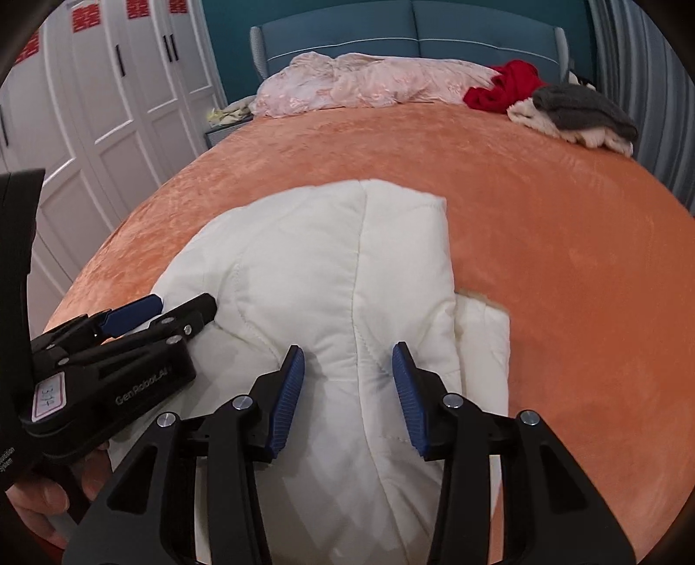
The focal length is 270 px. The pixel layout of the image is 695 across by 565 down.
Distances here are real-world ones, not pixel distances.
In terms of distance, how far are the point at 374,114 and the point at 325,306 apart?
2.853ft

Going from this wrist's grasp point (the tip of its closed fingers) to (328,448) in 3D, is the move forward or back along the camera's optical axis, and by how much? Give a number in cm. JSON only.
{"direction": "back", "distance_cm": 3.4}

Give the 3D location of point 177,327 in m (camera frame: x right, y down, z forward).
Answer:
(-0.088, 0.023, 0.118)

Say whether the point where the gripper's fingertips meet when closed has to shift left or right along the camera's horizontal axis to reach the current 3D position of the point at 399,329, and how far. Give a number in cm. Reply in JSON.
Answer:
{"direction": "right", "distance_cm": 2.4}

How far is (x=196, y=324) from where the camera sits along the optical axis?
134 millimetres

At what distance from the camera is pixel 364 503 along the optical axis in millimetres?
78

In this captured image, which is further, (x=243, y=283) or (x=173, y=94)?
(x=173, y=94)

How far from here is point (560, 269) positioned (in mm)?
224

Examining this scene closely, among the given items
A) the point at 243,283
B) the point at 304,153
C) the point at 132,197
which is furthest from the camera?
the point at 132,197

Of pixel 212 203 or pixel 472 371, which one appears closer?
pixel 472 371

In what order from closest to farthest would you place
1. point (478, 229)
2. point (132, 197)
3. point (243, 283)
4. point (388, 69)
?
point (243, 283) → point (478, 229) → point (388, 69) → point (132, 197)

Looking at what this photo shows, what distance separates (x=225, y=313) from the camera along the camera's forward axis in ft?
0.465

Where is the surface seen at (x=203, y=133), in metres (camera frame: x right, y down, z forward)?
(-0.982, -1.026, 1.441)

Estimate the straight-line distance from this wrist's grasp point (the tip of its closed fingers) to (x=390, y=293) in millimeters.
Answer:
38

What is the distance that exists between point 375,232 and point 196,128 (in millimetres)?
1877

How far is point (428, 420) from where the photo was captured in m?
0.068

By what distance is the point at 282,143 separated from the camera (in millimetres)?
662

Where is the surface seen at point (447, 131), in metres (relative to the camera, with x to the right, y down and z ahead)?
(0.256, -0.385, 0.567)

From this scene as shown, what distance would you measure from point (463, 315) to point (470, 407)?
2.63 inches

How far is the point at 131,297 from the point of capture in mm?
297

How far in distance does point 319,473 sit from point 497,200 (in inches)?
15.06

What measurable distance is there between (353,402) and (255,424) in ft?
0.172

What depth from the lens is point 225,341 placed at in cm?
13.2

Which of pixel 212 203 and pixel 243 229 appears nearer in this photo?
pixel 243 229

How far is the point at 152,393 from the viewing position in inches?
3.21

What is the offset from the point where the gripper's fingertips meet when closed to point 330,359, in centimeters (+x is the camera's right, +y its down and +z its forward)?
(-0.9, -0.1, -0.8)

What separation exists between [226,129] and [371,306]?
1803 mm
